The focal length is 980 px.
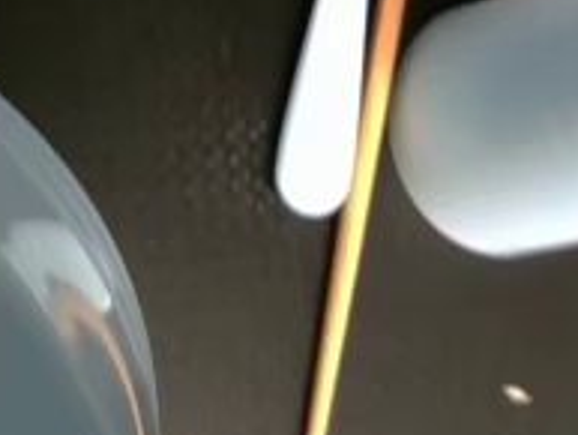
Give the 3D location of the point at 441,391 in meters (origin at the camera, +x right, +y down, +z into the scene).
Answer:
(0.042, 0.049, 0.287)

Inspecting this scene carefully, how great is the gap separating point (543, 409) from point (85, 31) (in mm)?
173

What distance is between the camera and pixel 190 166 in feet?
0.843

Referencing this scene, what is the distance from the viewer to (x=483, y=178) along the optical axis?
258 mm

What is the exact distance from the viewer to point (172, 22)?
25.7cm

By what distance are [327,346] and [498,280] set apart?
0.197 ft

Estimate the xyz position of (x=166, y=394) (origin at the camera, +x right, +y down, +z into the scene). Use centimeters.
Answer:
(-3.2, 4.5, 25.1)

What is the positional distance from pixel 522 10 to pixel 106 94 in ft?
0.352

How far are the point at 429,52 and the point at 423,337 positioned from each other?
0.080 metres

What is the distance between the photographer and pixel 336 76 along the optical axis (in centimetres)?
27.1

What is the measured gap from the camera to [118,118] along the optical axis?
0.249m

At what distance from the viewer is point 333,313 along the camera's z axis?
271 millimetres

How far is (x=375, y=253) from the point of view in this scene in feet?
0.919

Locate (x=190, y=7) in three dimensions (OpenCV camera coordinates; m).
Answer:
(-0.027, -0.057, 0.259)

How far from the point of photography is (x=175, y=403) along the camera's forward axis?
252 mm

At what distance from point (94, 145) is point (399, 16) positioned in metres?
0.097

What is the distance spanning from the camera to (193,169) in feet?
0.844

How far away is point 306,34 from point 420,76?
3.3cm
